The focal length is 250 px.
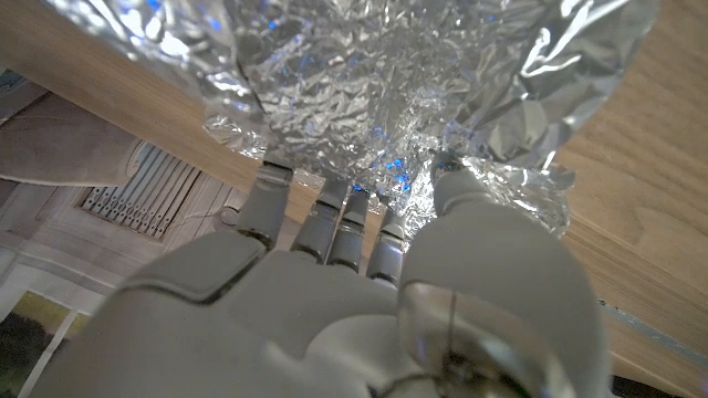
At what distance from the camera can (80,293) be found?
0.37 metres

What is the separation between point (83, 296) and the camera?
36.7 centimetres

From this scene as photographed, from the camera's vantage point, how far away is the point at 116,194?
1.340 feet

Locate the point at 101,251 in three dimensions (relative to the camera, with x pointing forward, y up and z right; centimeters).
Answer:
(38.8, -6.4, -40.6)

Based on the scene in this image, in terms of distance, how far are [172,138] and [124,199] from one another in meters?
0.30

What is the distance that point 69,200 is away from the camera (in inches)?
15.26

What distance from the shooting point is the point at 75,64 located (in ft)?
0.60

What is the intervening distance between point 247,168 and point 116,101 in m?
0.12

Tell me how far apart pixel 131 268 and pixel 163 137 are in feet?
0.94

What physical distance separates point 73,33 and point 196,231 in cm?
32.3

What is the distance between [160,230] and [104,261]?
0.08 metres

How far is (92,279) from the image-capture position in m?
0.38

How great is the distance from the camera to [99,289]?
375mm

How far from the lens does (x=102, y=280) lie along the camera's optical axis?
37.8 centimetres

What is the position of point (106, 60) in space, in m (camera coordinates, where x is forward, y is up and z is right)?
(0.159, 0.088, -0.163)

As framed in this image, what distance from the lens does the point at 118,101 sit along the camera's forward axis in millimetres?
203

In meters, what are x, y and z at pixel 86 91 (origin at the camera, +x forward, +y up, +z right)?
(0.217, 0.095, -0.239)
